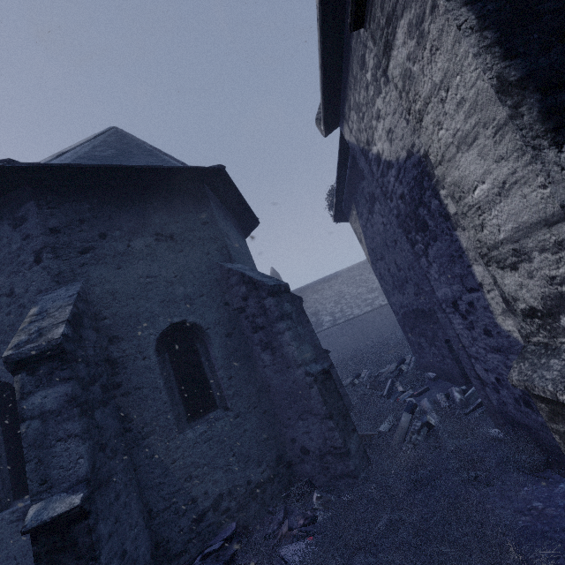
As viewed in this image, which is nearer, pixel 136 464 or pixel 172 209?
pixel 136 464

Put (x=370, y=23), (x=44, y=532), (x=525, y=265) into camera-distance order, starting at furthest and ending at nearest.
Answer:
(x=44, y=532) → (x=370, y=23) → (x=525, y=265)

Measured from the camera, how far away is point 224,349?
5.76m

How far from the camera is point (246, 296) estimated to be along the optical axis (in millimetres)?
5918

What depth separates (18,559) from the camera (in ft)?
13.6

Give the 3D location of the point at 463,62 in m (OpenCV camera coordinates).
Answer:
(0.81, -0.99, 1.26)

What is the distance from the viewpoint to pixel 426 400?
21.3ft

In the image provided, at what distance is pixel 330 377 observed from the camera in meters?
5.57

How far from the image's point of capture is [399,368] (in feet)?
34.2

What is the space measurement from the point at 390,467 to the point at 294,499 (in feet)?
5.89

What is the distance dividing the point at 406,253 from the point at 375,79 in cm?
306

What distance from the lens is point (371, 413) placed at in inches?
294

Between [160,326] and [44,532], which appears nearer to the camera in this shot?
[44,532]

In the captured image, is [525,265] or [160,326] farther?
[160,326]

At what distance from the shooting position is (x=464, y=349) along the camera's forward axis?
4.88 m

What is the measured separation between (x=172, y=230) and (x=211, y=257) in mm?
1000

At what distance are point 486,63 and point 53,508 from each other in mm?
5071

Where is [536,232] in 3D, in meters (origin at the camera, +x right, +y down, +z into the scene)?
(1.09, -0.21, 1.22)

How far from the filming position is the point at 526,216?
123cm

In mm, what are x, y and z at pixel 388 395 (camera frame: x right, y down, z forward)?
(3351, 3573, 8898)

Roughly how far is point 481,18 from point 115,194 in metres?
6.43

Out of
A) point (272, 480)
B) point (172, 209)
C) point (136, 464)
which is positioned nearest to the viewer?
point (136, 464)

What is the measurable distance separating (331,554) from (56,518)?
3149 mm
